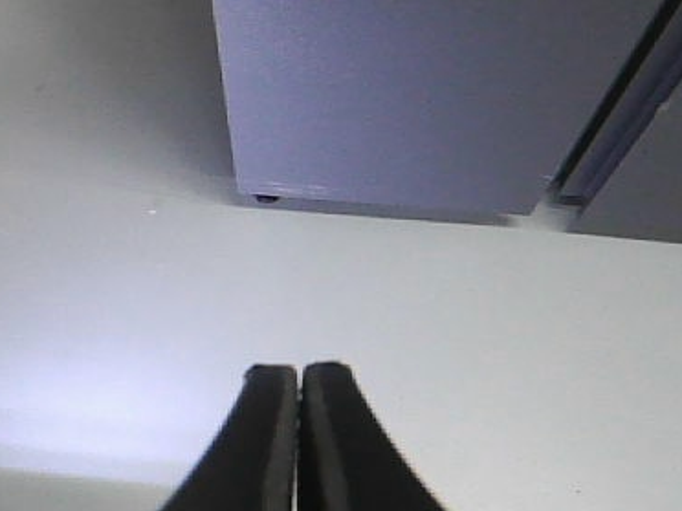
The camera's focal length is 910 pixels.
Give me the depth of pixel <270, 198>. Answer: 44.6 inches
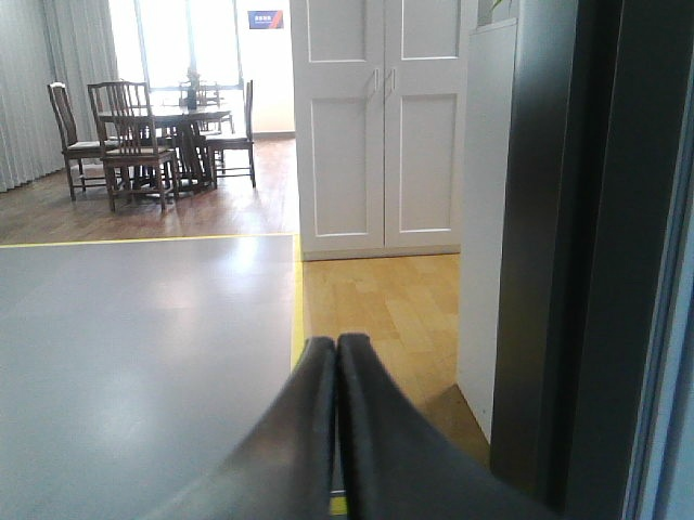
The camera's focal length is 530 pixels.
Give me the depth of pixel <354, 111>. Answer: 98.0 inches
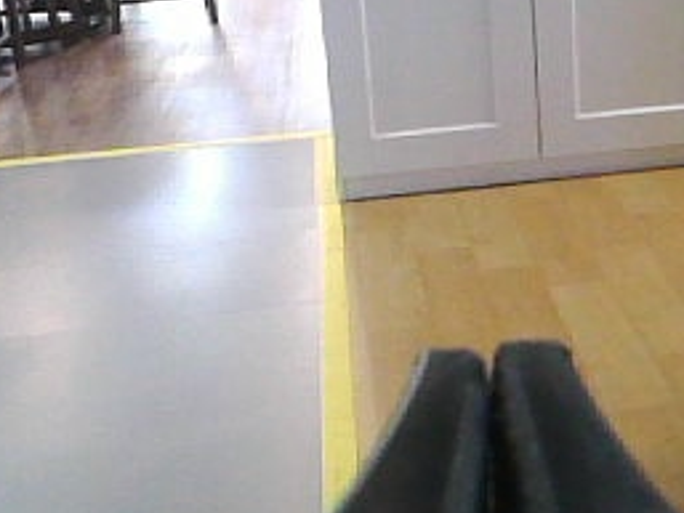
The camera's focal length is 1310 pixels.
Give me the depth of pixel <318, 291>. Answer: 91.5 inches
